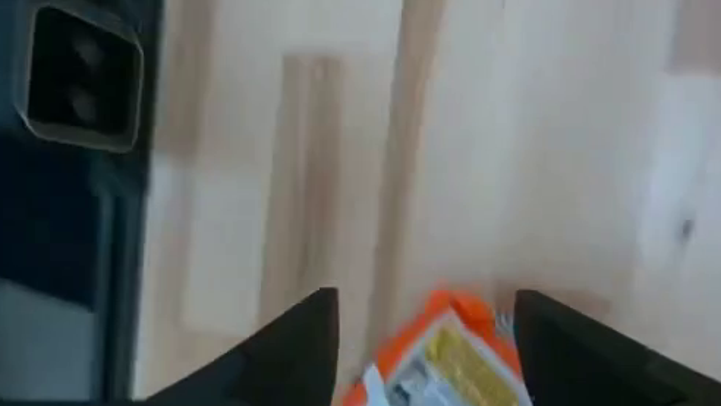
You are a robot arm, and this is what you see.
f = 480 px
Query: From where the camera stands, is the spot at pixel (718, 194) or the spot at pixel (389, 24) closer?
Result: spot at pixel (718, 194)
Query: More than 4 inches between the camera and the spot at pixel (239, 141)? Reply YES or NO.
Result: YES
Query: Has the spot at pixel (249, 139) got more than 4 inches of space between it and the camera? Reply YES or NO.
Result: YES
Query: Depth estimate for the spot at pixel (405, 219), please. Report lengths in inches.
Result: 5.5
Query: i need the depth for the spot at pixel (254, 84)
Report lengths in inches.
Result: 6.0
